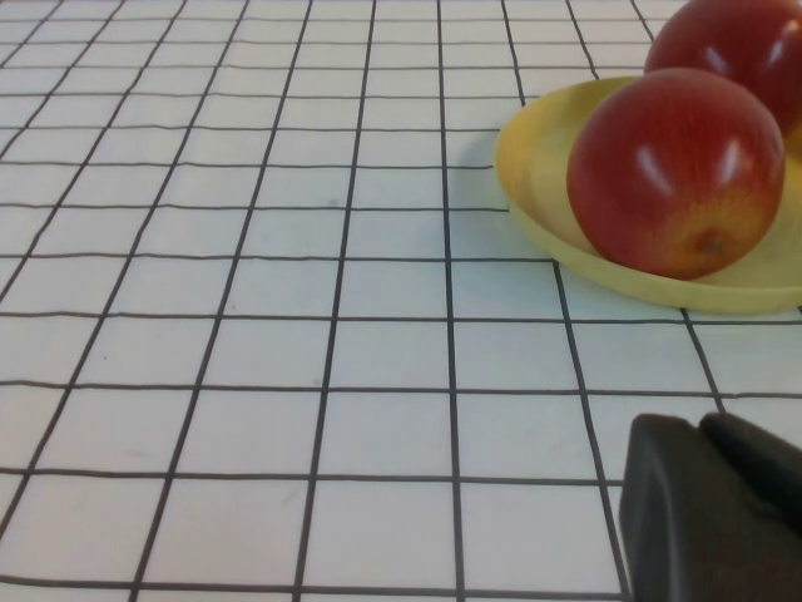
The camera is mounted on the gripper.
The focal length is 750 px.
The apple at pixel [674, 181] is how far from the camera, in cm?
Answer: approx. 27.5 centimetres
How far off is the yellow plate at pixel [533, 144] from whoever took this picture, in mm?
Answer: approx. 397 millimetres
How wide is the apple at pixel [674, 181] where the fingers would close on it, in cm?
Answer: approx. 8.0 centimetres
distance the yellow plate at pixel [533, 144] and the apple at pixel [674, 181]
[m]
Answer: approx. 0.132 metres
